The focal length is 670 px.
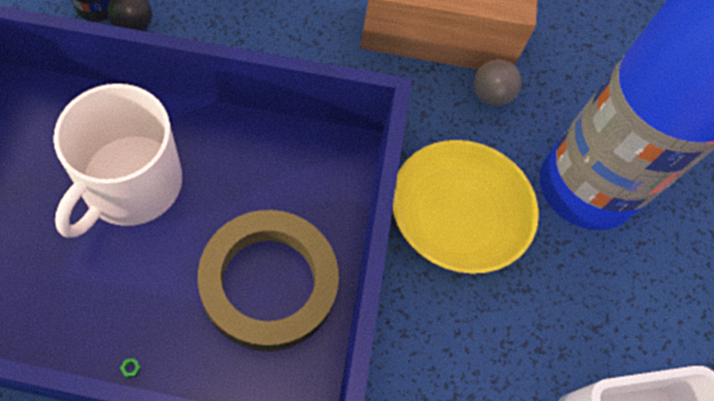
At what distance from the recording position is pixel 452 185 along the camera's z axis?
2.010 feet

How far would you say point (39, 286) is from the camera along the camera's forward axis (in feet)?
1.74

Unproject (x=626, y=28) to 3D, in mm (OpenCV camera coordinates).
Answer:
(270, -174, 715)

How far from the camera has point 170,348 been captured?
1.718 feet

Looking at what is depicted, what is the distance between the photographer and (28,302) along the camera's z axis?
0.52 meters

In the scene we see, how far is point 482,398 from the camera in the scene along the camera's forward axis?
54.1 cm

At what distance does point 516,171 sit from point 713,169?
0.642 ft

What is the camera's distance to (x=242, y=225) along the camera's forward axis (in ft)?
1.80

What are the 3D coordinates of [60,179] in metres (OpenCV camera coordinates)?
(-0.263, -0.018, 0.572)

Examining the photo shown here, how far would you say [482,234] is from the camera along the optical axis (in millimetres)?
596

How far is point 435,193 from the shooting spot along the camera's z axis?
0.61 m

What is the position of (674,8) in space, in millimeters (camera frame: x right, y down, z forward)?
(188, -115, 426)

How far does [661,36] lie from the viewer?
17.27 inches

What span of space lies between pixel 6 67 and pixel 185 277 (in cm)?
28.0
